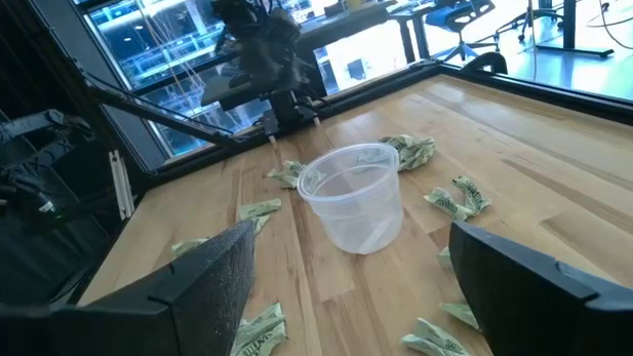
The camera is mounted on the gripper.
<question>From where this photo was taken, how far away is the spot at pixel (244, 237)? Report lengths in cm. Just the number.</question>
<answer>9.5</answer>
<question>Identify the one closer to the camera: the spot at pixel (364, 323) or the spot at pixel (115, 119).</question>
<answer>spot at pixel (364, 323)</answer>
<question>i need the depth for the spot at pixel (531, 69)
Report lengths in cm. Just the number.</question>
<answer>264.0</answer>
